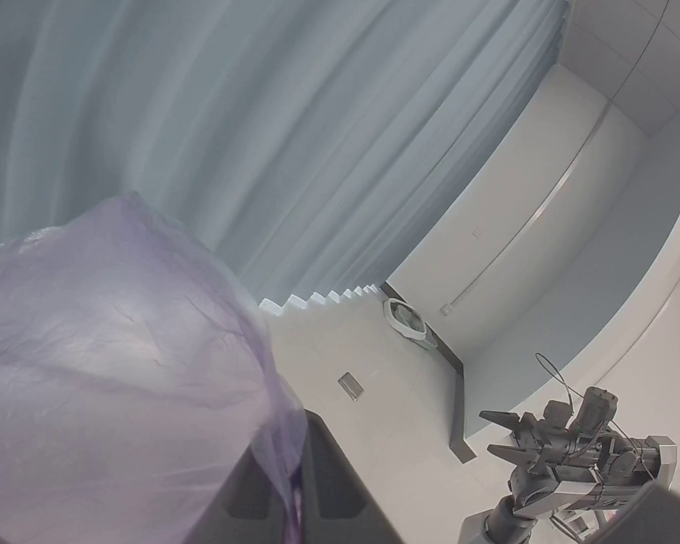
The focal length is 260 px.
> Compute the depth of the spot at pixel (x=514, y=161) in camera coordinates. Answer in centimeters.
approx. 194.0 cm
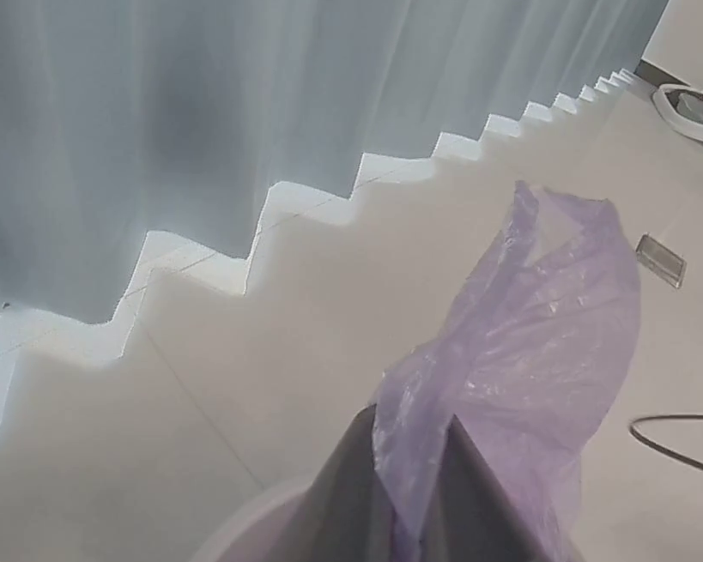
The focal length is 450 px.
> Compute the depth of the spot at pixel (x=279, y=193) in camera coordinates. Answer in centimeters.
approx. 74.1 cm
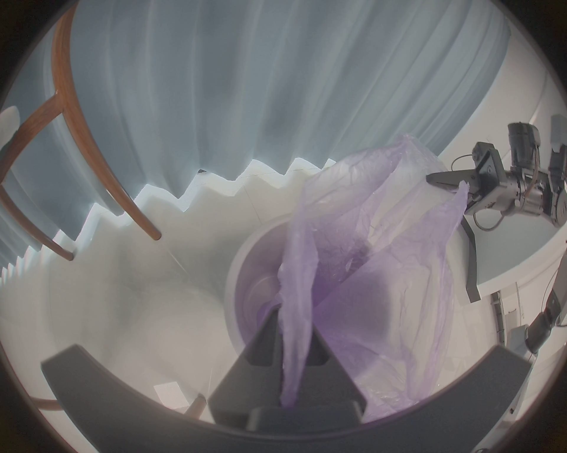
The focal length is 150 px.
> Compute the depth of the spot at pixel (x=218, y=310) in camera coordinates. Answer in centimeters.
approx. 31.8 cm
